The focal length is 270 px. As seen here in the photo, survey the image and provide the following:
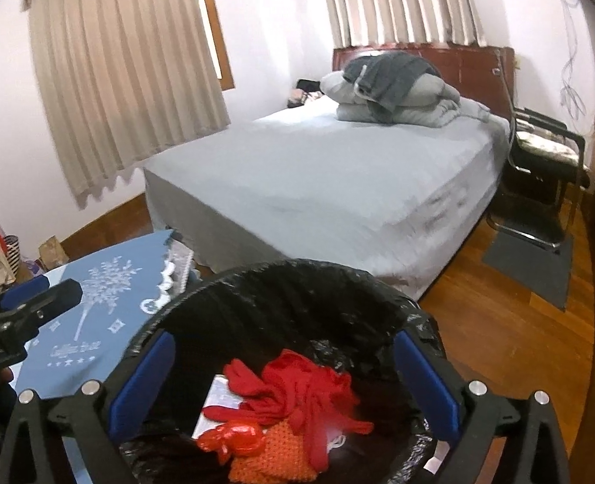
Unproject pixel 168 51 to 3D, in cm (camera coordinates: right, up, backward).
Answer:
(-104.8, 163.3, -163.0)

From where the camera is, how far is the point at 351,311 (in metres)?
0.310

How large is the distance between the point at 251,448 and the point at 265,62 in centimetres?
303.1

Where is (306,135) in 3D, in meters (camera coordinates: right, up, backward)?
(0.047, 0.513, -1.220)

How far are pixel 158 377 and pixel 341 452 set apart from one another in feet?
0.736

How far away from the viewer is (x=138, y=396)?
0.236 ft

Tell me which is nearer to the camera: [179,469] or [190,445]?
[179,469]

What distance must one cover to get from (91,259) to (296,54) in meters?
3.022

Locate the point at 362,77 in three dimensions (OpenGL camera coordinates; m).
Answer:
(0.330, 0.829, -1.130)

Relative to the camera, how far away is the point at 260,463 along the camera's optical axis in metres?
0.223

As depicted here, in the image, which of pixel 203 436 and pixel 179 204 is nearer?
pixel 203 436

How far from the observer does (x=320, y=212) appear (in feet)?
1.839

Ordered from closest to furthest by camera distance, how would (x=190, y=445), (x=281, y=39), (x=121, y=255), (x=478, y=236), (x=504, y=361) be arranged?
1. (x=190, y=445)
2. (x=121, y=255)
3. (x=504, y=361)
4. (x=478, y=236)
5. (x=281, y=39)

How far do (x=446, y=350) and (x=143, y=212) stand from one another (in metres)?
2.356

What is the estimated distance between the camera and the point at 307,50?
8.079ft

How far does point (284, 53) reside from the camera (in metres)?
2.442

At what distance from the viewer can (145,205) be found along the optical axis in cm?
205.8

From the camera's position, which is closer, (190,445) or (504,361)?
(190,445)

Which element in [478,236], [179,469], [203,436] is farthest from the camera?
[478,236]

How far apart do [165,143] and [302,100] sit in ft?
4.708

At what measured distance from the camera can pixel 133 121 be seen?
1.703 metres

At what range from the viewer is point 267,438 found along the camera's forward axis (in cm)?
24.5

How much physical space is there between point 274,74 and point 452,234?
8.413 feet
